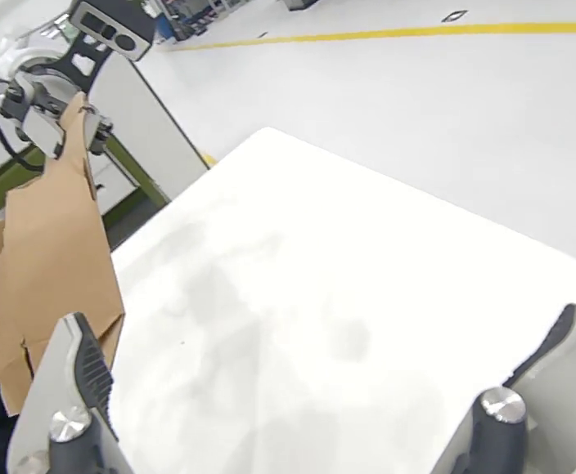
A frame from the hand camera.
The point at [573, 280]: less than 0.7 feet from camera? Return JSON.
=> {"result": false}
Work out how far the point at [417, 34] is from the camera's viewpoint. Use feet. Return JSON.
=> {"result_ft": 7.7}
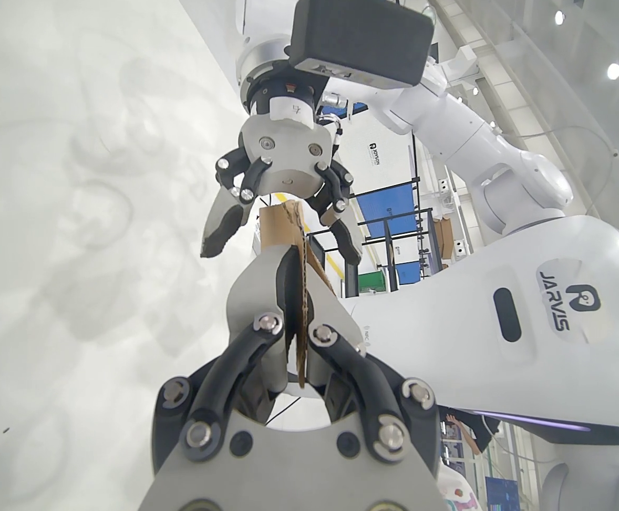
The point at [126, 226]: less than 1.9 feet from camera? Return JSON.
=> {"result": true}
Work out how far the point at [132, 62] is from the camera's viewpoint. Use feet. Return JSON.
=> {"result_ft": 1.0}
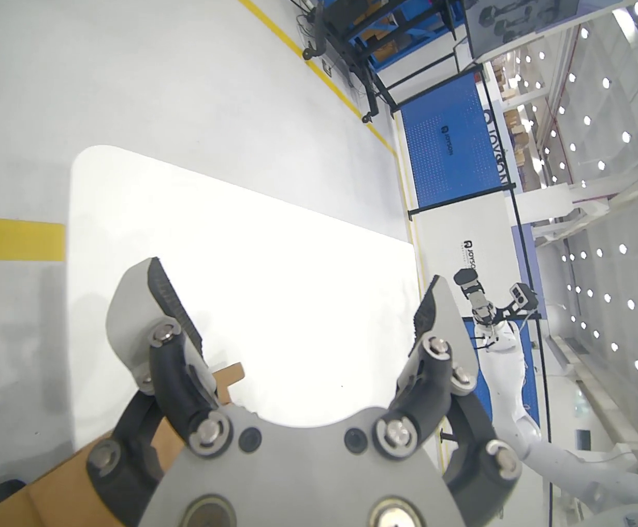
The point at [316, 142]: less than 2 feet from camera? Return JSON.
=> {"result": false}
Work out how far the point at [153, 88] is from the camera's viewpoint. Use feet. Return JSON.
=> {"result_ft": 2.8}
